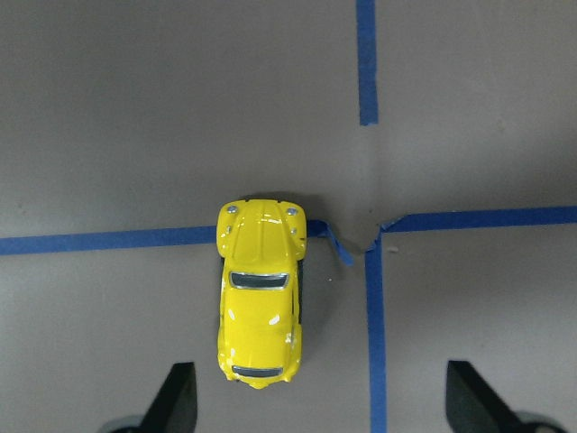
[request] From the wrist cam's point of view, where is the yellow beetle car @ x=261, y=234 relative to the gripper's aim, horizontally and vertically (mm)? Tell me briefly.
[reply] Move the gripper 27 millimeters left and 43 millimeters up.
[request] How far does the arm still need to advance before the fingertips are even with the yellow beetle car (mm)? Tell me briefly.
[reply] Approx. 61 millimeters.
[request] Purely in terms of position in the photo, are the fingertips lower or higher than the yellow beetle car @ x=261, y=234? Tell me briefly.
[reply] The fingertips are lower in the photo.
